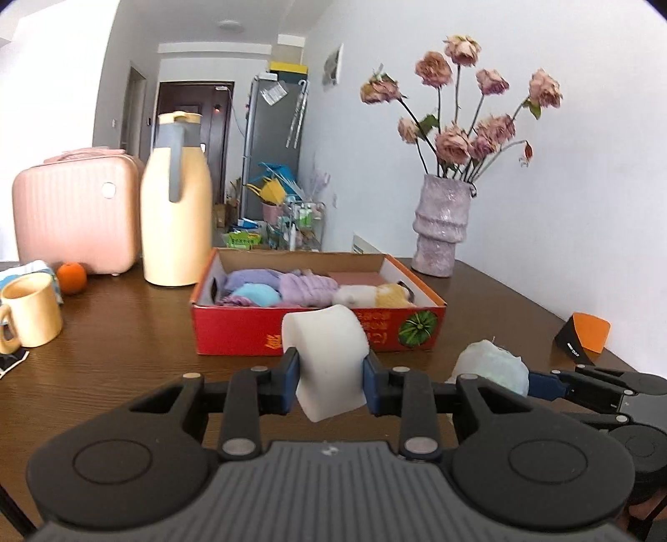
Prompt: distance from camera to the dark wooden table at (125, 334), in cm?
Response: 36.2 cm

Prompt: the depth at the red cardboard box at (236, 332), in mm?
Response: 348 mm

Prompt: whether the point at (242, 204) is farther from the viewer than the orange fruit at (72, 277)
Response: yes

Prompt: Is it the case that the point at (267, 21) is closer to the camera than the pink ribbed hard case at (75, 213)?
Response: no

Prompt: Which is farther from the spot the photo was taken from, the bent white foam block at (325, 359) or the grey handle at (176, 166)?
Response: the grey handle

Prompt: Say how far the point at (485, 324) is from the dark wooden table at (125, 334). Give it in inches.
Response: 23.3 in

